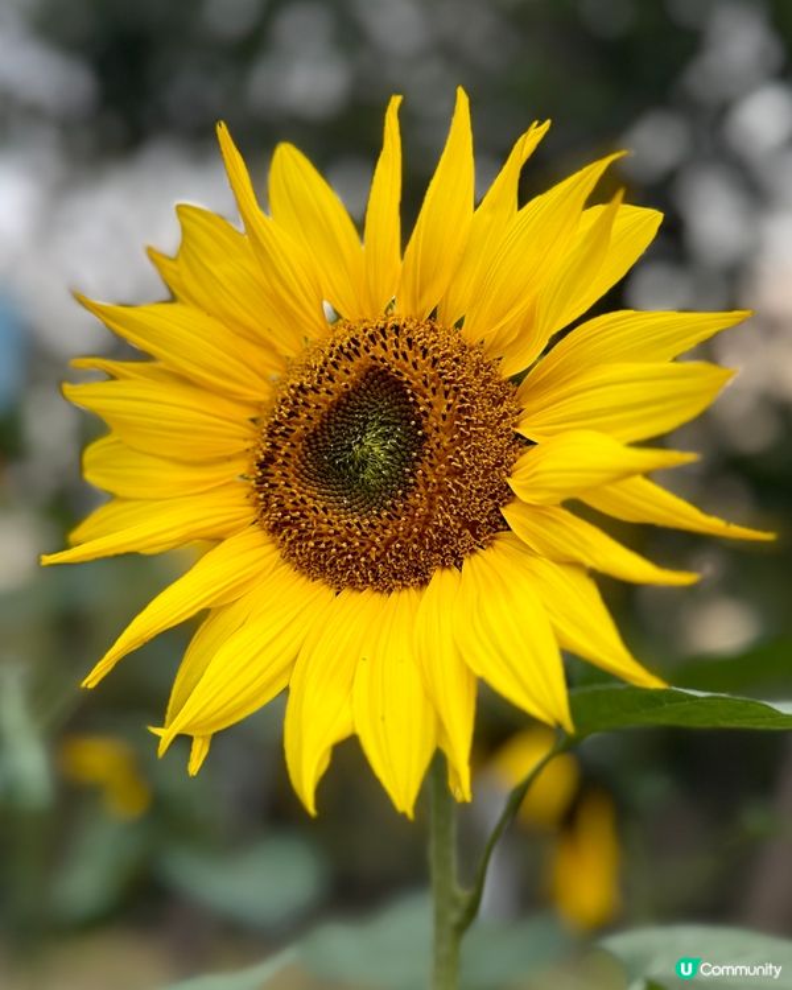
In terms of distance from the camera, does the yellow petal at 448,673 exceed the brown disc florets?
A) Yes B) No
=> B
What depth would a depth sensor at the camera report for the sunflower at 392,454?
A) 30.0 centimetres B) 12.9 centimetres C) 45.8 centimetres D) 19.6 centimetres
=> C
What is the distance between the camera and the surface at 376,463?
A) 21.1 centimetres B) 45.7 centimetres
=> B
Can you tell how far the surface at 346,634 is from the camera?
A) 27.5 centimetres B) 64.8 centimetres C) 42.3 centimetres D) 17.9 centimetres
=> C
